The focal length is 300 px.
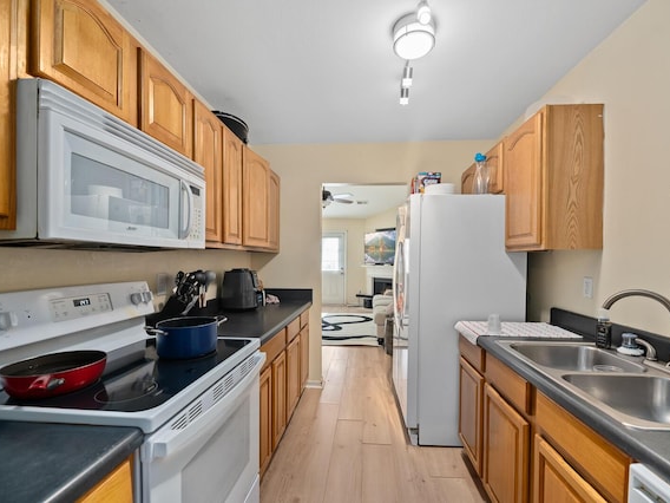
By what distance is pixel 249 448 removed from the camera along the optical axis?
1.35m

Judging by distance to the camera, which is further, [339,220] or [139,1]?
[339,220]

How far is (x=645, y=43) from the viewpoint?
1.27 metres

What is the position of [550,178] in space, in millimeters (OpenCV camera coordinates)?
(1137, -383, 1544)

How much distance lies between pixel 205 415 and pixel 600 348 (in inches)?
66.8

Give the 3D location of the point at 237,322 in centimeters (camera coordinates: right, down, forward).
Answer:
(-61, 45, 195)

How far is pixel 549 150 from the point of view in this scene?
5.05ft

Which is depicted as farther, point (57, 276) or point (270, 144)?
point (270, 144)

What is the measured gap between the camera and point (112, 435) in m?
0.72

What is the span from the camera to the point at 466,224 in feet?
6.56

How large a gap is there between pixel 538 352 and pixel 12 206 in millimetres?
2062

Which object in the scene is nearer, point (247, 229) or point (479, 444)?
point (479, 444)

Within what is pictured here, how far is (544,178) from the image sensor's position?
1.55m

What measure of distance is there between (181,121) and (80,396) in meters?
1.22

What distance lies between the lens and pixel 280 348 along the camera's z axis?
195 centimetres

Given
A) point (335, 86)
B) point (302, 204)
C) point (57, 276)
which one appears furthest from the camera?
point (302, 204)

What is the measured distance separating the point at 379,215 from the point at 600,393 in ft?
21.6

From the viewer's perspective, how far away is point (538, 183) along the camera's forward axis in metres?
1.58

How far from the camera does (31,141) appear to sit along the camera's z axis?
81cm

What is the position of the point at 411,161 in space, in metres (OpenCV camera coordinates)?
(0.74, -0.87, 2.89)

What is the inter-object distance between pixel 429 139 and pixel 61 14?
8.43ft

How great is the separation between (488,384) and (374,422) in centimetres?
112

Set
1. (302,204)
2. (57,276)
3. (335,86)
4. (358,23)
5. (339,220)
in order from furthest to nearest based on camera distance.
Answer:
(339,220) → (302,204) → (335,86) → (358,23) → (57,276)
